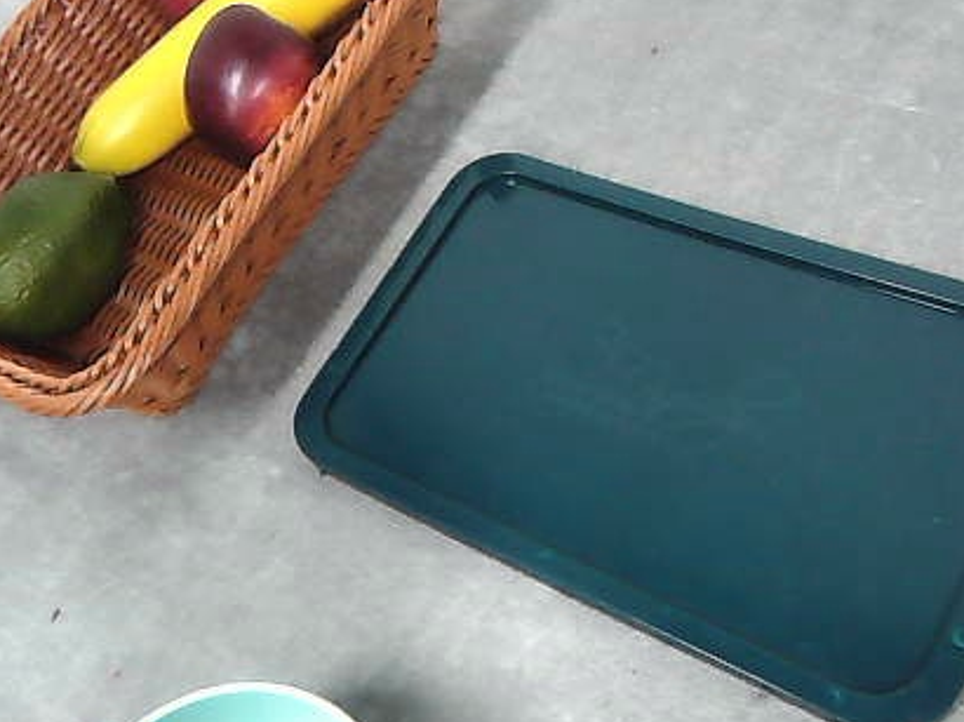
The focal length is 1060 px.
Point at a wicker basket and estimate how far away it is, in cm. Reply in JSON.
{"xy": [217, 226], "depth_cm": 41.3}
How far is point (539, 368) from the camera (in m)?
0.419
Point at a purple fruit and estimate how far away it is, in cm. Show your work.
Location: (255, 64)
Opposite edges: (207, 139), (277, 22)
Apparent span = √((277 - 207)² + (139 - 22)²) = 136 px
Physical span ≈ 5.7 cm
Distance from the camera = focal length × physical span / apparent span = 1060 × 5.7 / 136 = 44.4 cm
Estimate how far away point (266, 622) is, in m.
0.408
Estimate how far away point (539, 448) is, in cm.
40.4
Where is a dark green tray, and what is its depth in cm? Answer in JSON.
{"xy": [772, 445], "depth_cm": 37.8}
